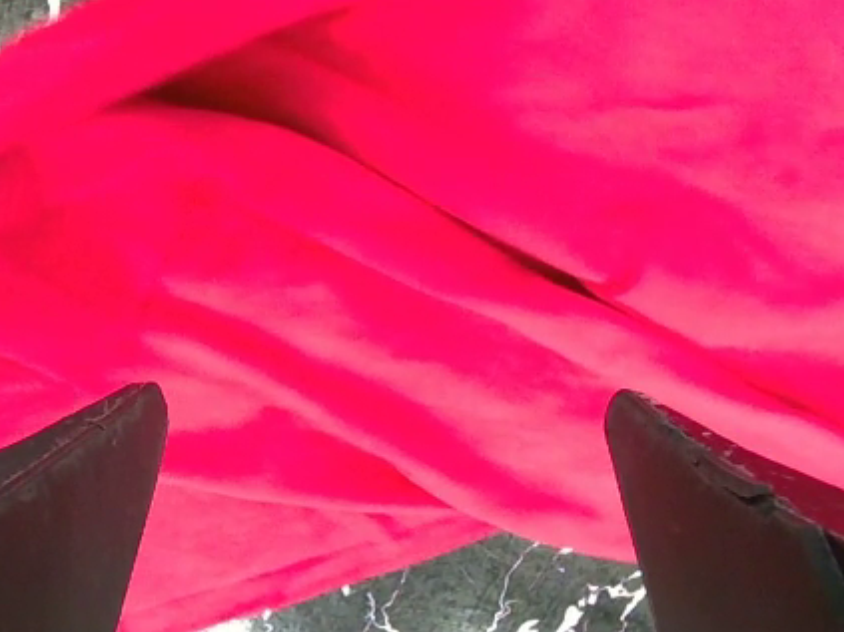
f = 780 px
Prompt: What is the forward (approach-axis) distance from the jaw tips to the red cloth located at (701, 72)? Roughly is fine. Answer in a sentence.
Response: The approach depth from the fingertips to the red cloth is about 13 centimetres.

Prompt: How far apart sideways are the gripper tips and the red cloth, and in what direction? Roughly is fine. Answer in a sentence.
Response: Measured sideways from the fingers, the position of the red cloth is 10 centimetres to the right.

